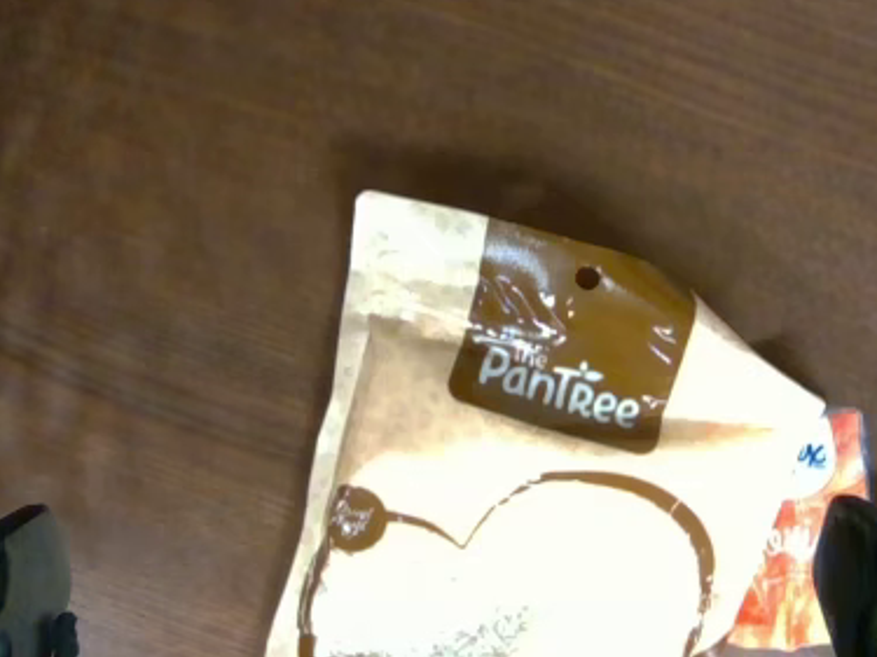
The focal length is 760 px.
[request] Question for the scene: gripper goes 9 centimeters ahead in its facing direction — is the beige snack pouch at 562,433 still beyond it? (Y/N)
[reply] Y
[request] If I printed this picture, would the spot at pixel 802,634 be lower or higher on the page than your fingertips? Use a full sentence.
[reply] The spot at pixel 802,634 is lower in the picture.
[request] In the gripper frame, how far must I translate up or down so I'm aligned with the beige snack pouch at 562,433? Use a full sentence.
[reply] The gripper's vertical error to the beige snack pouch at 562,433, expressed in its own frame, is 8.2 centimeters down.
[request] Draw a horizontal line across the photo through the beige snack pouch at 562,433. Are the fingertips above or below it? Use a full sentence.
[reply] The fingertips appear below the beige snack pouch at 562,433 in the photo.
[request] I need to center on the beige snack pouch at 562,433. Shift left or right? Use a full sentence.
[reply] To line up with the beige snack pouch at 562,433, the gripper must shift right.
